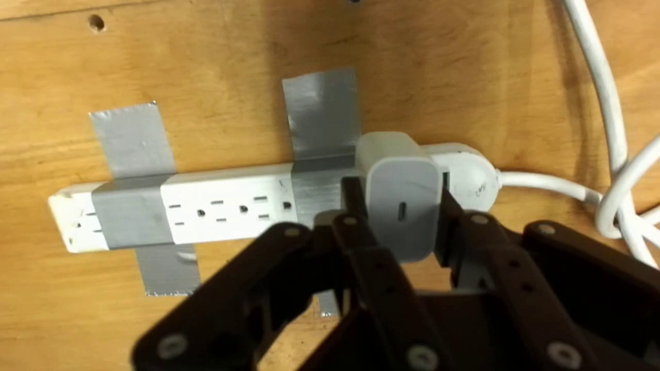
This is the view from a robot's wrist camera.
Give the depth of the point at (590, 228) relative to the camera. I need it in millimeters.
259 mm
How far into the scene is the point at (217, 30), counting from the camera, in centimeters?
23.1 cm
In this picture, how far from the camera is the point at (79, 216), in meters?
0.248 m
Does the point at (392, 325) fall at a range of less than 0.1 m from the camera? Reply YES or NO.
YES
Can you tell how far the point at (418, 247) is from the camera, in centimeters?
14.8 cm
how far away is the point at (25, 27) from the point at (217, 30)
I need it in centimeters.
12.1 cm
